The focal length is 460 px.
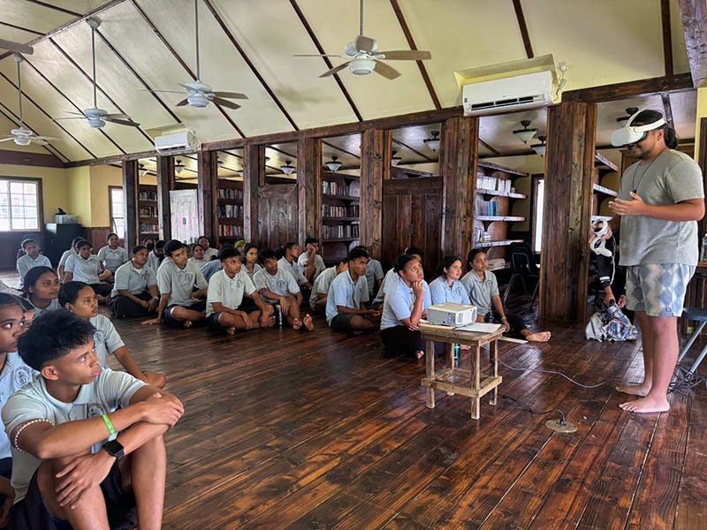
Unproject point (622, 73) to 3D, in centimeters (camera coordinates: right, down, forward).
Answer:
(284, -202, 486)

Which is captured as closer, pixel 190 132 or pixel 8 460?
pixel 8 460

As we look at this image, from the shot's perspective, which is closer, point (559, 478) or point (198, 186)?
point (559, 478)

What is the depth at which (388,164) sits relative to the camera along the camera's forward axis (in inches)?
271

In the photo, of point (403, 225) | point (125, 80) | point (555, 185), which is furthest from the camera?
point (125, 80)

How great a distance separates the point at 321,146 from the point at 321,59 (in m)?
1.55

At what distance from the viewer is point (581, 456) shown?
2.29m

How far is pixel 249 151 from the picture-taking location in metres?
8.40

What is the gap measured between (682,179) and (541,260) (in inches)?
121

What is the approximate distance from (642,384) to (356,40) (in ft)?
12.2

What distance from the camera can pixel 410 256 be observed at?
3746mm

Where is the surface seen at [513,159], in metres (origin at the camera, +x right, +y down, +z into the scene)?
(3.31, -2.18, 9.51)

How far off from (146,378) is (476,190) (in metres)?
5.02

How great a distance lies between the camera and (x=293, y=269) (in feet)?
20.3

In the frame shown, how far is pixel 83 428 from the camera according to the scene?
1387mm

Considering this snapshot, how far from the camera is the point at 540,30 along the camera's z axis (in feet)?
15.9

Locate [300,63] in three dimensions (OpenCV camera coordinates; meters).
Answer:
(-0.73, -2.82, 6.43)

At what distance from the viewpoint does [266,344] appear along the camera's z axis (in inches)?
176

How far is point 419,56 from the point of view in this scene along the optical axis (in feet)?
14.9

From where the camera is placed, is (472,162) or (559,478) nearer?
(559,478)

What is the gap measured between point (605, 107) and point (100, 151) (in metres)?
10.8

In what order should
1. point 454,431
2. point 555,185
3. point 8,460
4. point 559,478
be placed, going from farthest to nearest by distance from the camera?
point 555,185 → point 454,431 → point 559,478 → point 8,460

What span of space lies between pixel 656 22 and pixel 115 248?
7941mm
